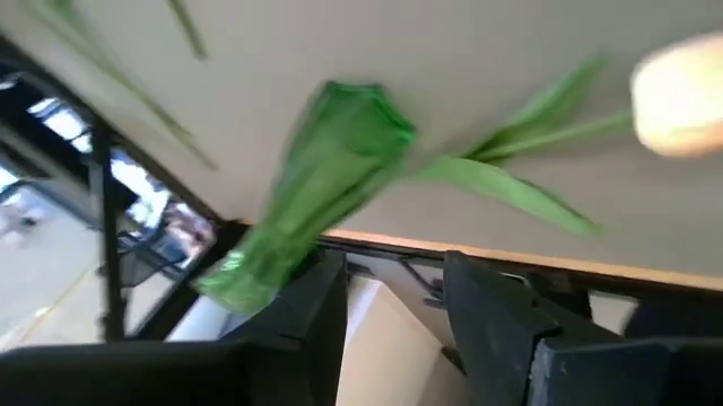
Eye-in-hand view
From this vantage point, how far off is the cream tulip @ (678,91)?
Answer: 10.6 cm
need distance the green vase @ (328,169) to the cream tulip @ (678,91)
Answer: 14.2 cm
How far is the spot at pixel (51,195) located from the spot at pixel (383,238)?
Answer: 302.5 cm
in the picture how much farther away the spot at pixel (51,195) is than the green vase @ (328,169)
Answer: 226.5 cm
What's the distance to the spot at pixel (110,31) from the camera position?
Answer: 28.9 cm
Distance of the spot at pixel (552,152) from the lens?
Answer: 17.4 cm
